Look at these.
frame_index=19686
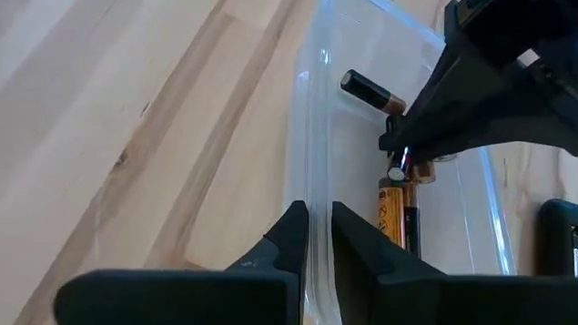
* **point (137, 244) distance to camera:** 160 millimeters
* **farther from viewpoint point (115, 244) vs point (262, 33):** point (262, 33)
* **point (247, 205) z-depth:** 172 millimeters
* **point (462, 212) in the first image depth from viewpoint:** 197 millimeters
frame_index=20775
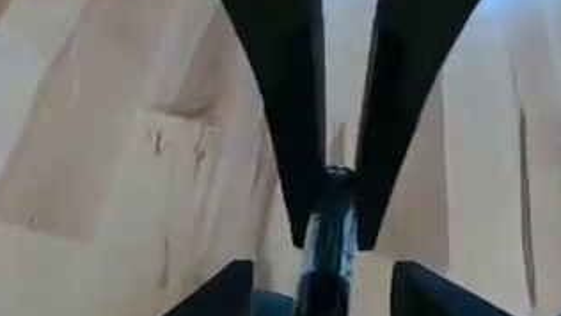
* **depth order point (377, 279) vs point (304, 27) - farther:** point (377, 279)
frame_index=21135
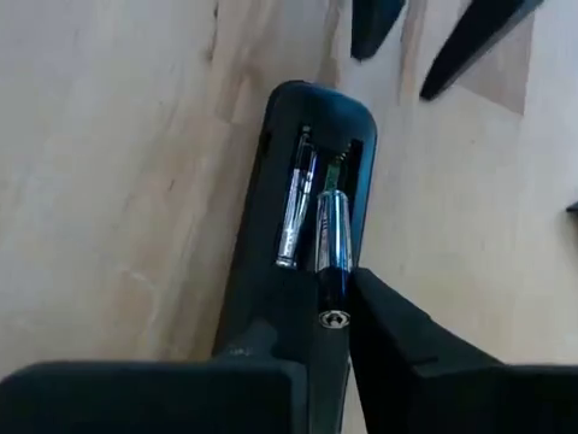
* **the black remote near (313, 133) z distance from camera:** 124 millimeters
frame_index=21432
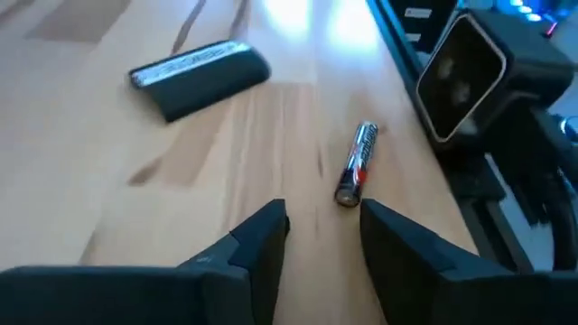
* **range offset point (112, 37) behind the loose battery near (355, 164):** 57 millimeters
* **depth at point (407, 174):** 117 millimeters
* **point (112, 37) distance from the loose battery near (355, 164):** 159 millimeters
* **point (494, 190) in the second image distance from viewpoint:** 328 millimeters
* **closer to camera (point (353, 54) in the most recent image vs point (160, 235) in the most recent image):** point (160, 235) in the most recent image
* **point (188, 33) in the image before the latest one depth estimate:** 129 millimeters
